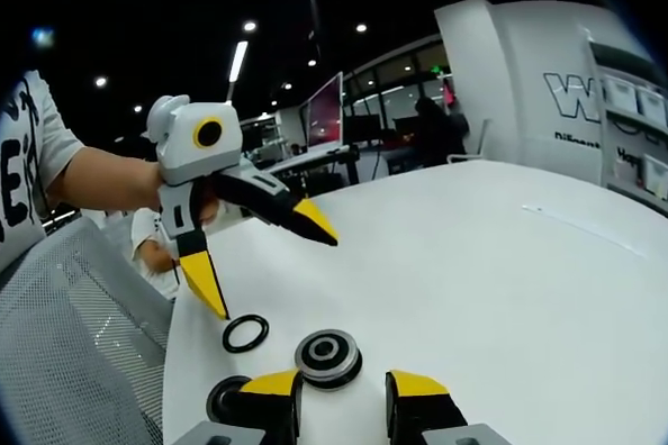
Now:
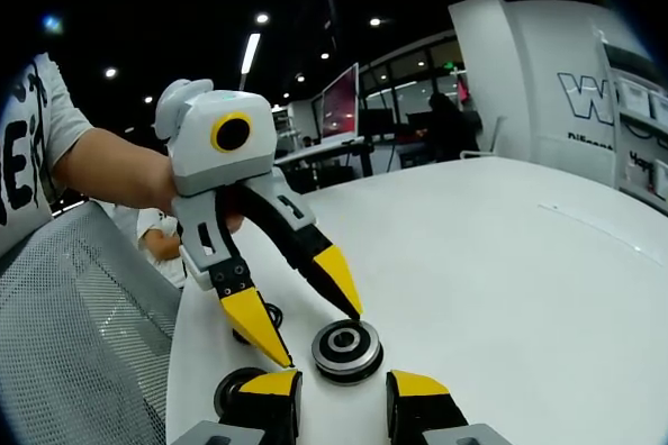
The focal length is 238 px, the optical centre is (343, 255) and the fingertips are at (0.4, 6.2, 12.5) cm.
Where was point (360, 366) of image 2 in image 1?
[340, 373]
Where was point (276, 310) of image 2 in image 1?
[262, 321]
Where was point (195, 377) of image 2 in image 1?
[189, 385]
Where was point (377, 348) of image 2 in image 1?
[355, 356]
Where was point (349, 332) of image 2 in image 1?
[328, 341]
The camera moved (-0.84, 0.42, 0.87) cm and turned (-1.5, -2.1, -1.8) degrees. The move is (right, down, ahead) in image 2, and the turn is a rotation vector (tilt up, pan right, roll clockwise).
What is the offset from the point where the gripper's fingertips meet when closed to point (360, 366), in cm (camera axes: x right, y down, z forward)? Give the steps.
In image 1: (340, 373)
Lens distortion: too large to triangulate
Depth ≈ 12.3 cm
Right of the camera ≈ 1.0 cm
Down from the camera ≈ 6.2 cm
Offset = (right, down, depth) - fingertips = (1.0, 6.2, 12.3) - (0.4, 6.2, 12.5) = (0.6, 0.0, -0.2) cm
Between the fingers? yes
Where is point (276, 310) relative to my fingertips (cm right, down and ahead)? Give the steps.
In image 1: (262, 321)
Lens distortion: small
Corrected for the turn = (262, 321) rotated by (1.5, 2.1, 1.8) degrees = (270, 311)
Disparity in x = 270 - 276 = -6 px, too small to triangulate
Depth ≈ 19.9 cm
Right of the camera ≈ -5.9 cm
Down from the camera ≈ 4.8 cm
Offset = (right, down, depth) - fingertips = (-5.9, 4.8, 19.9) - (0.4, 6.2, 12.5) = (-6.3, -1.4, 7.4) cm
Between the fingers? no
